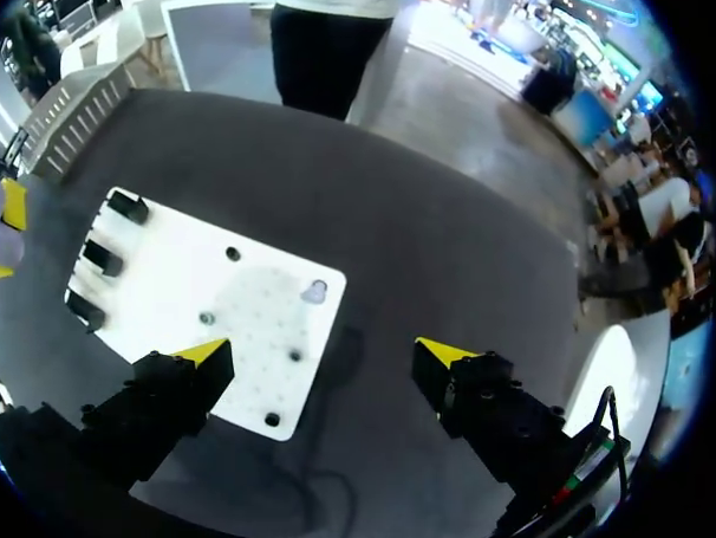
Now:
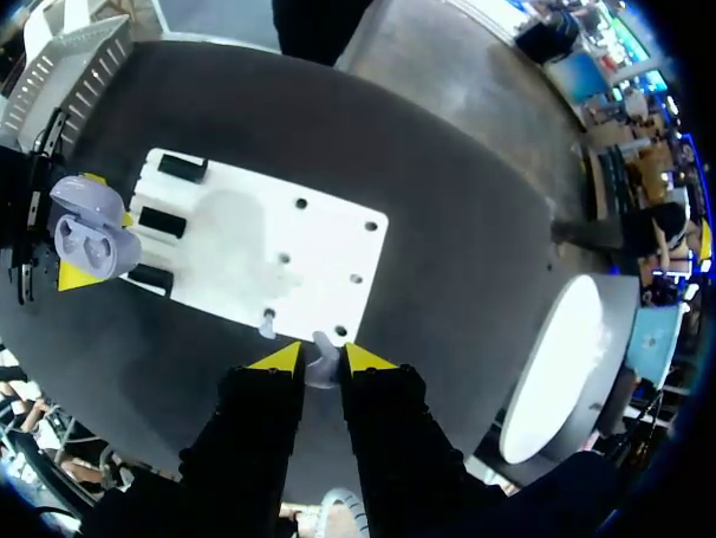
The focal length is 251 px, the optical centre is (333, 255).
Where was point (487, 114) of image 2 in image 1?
[501, 174]
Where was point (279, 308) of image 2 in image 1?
hidden
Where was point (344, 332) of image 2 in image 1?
[276, 422]
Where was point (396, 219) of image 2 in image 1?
[357, 279]
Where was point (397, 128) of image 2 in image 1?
[367, 167]
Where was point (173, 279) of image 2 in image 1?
[103, 318]
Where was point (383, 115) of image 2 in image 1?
[350, 153]
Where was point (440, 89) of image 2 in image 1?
[451, 151]
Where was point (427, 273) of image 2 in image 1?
[403, 352]
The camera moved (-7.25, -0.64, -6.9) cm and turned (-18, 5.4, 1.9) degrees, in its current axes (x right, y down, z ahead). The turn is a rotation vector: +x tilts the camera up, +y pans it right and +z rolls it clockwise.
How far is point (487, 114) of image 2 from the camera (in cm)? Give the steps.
In image 1: (501, 174)
Lens distortion: too large to triangulate
Depth by eye ~ 117.5 cm
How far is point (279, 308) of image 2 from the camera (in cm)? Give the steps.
In image 1: hidden, so can't triangulate
Depth by eye ~ 25.5 cm
